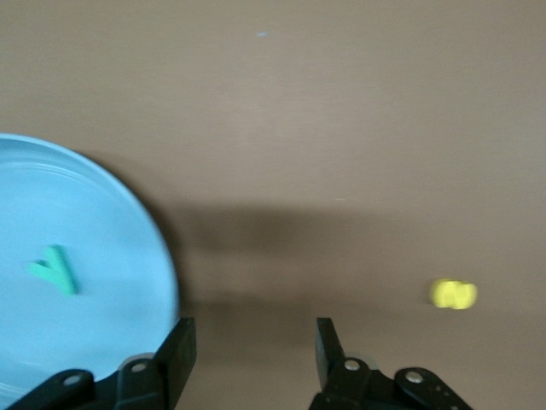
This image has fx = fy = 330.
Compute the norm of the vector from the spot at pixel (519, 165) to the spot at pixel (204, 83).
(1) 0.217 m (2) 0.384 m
(1) 0.217 m
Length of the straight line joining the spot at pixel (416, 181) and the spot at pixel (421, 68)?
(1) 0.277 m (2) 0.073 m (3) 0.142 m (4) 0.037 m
(2) 0.073 m
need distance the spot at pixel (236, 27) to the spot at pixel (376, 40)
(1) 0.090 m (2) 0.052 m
(1) 0.090 m
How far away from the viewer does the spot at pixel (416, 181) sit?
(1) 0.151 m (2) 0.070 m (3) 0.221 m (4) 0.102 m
(3) 0.221 m
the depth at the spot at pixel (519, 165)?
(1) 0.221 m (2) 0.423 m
(1) 0.221 m
